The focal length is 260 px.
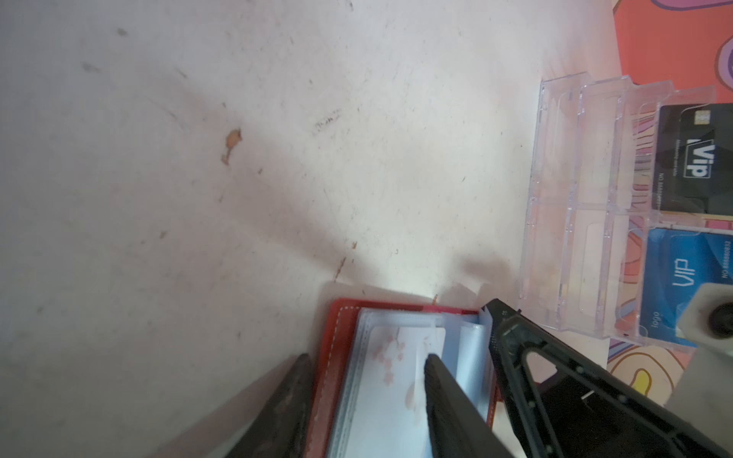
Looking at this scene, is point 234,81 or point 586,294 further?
point 586,294

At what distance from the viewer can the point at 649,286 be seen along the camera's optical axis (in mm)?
214

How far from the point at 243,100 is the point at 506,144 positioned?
0.180m

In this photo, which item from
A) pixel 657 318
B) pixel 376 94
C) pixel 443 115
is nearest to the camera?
pixel 376 94

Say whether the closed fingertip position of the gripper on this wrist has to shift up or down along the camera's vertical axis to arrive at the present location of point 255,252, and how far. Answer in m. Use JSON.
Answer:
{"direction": "up", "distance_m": 0.043}

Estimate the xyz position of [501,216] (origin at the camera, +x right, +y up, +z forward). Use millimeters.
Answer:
(98, 6, 191)

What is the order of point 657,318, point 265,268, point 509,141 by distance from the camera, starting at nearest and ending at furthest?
point 265,268
point 509,141
point 657,318

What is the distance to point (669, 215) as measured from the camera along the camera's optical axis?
8.30 inches

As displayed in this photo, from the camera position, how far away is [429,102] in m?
0.131

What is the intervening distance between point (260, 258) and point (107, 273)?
36mm

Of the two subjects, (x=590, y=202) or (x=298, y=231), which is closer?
(x=298, y=231)

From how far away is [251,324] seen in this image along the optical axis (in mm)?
84

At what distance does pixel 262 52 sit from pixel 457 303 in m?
0.152

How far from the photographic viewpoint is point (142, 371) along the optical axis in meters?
0.068

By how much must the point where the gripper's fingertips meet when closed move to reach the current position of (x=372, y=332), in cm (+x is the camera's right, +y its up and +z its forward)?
(0.2, 1.1, 0.8)

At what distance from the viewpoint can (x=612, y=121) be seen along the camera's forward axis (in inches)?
8.63

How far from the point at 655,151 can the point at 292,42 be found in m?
0.299

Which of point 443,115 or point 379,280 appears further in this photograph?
point 443,115

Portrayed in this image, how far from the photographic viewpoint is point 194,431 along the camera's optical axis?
0.076 m

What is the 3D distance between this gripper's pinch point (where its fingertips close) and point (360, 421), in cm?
2.2

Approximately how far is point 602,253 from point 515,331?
158 millimetres

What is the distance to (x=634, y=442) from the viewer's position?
11.2 cm

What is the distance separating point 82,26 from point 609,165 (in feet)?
1.032

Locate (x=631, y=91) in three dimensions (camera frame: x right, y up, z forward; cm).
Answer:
(22.4, 10.7, 21.9)

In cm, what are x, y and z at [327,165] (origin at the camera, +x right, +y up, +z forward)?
(-1.6, 2.1, 9.7)

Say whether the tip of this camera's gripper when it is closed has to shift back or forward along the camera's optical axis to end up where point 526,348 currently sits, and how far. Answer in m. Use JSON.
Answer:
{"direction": "forward", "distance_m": 0.031}

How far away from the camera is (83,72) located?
58 millimetres
